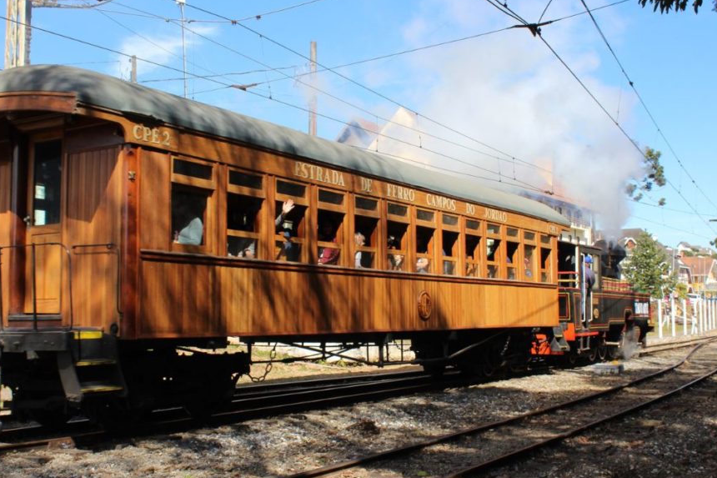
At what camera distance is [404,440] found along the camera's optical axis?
821 cm

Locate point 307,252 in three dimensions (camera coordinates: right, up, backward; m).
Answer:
(-0.64, -0.17, -9.38)

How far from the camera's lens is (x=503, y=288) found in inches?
550

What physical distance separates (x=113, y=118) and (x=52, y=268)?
176 cm

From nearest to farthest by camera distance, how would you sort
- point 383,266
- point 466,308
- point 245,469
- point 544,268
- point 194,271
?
point 245,469 → point 194,271 → point 383,266 → point 466,308 → point 544,268

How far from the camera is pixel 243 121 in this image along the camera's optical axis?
891 cm

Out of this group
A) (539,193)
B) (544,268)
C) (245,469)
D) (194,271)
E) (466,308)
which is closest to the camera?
(245,469)

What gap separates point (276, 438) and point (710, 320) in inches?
1976

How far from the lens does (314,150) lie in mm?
9719

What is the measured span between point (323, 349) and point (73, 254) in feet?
12.8

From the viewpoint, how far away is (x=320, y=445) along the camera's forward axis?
25.8 ft

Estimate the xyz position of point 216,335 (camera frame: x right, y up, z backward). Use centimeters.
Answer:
(-152, -103, -806)

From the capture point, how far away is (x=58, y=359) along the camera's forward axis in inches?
269

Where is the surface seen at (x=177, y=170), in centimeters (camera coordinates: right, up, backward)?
(-187, 71, -781)

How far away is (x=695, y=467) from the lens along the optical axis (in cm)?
719

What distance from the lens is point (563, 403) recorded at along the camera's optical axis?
1091 cm

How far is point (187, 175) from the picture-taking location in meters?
7.91

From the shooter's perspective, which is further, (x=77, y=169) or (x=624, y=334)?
(x=624, y=334)

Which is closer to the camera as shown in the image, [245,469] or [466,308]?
[245,469]

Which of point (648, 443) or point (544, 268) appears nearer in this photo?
point (648, 443)

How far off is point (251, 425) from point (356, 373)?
7871mm

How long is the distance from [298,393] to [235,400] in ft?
3.47

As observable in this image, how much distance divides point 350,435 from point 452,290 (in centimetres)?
452
